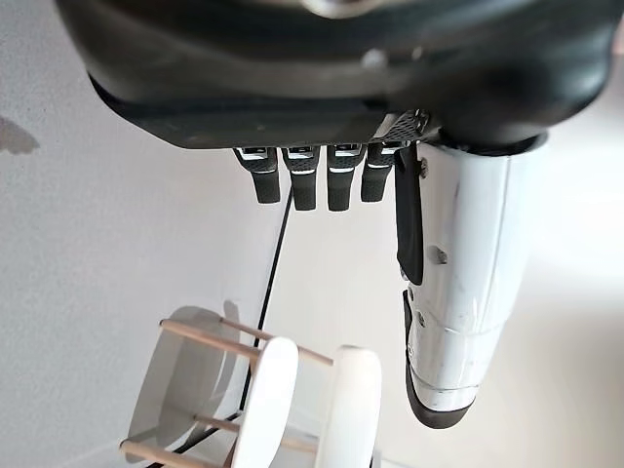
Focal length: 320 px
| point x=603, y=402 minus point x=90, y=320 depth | 14.0 inches. |
